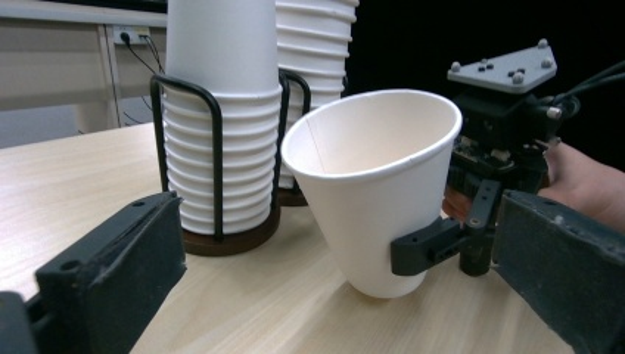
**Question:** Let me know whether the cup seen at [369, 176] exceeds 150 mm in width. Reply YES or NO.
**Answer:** NO

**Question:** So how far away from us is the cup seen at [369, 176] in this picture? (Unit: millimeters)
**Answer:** around 143 mm

